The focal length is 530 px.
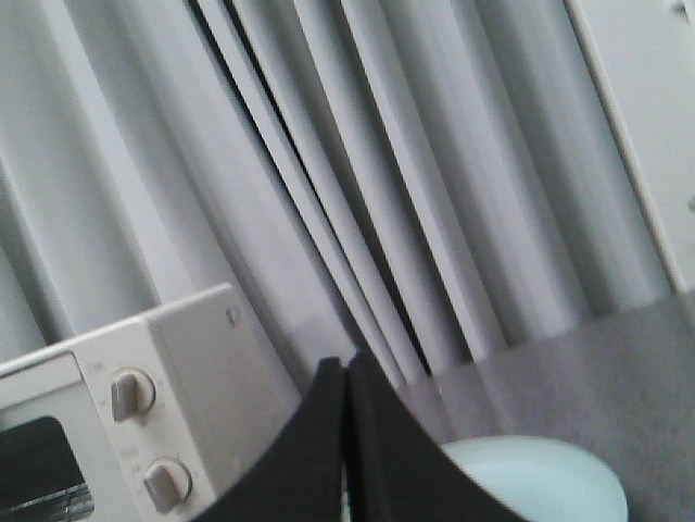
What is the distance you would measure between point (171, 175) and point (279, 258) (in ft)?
0.621

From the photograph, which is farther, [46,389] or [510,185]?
[510,185]

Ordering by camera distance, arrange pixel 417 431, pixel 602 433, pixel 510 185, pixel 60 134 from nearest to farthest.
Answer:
1. pixel 417 431
2. pixel 602 433
3. pixel 510 185
4. pixel 60 134

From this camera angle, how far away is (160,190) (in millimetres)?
715

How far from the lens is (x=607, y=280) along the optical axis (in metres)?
0.689

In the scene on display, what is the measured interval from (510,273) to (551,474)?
373 millimetres

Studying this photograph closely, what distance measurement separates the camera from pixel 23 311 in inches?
29.63

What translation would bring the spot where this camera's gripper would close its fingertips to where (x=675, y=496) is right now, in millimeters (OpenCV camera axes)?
(185, 109, 189)

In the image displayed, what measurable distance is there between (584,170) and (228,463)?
54.1 centimetres

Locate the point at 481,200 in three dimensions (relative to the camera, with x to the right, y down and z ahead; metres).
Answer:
(0.169, -0.064, 0.693)

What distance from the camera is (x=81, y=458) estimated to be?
0.421 meters

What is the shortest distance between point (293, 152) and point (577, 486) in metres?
0.516

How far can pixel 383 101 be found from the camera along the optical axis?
2.267 ft

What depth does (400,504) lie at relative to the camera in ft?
0.207

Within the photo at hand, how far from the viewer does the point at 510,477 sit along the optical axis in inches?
14.66

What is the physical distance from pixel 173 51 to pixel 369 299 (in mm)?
419

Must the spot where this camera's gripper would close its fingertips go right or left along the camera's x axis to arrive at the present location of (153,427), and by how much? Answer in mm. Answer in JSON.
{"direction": "left", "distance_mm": 149}

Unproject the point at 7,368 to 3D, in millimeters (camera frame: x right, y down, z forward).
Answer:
(-272, 93, 423)

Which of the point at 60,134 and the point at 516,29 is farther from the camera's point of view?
the point at 60,134

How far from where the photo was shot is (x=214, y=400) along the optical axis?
432mm

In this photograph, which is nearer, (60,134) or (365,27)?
(365,27)

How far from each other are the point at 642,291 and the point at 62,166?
31.27 inches

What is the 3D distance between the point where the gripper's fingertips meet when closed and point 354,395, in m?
0.025

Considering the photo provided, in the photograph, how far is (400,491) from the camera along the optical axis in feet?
0.217

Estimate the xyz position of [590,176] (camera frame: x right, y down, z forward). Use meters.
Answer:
(0.302, -0.092, 0.677)

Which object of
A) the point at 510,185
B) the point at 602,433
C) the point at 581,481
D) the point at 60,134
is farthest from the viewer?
the point at 60,134

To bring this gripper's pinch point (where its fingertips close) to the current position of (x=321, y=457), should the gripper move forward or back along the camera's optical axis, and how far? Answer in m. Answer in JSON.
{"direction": "back", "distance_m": 0.042}
